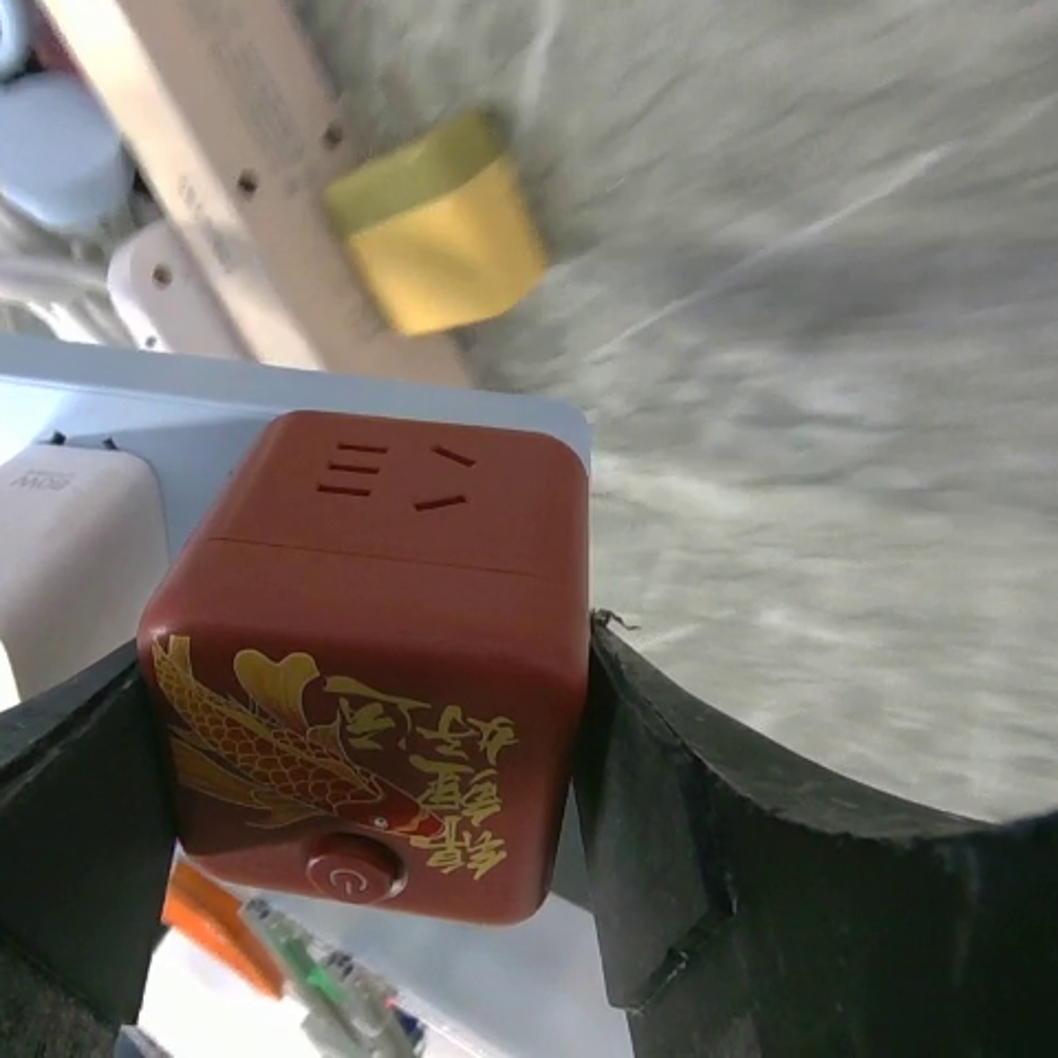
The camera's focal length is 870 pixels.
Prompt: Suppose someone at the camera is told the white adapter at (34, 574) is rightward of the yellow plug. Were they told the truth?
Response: No

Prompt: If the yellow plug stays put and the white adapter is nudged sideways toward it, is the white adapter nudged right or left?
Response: Right

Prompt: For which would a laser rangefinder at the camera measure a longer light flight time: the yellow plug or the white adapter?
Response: The yellow plug

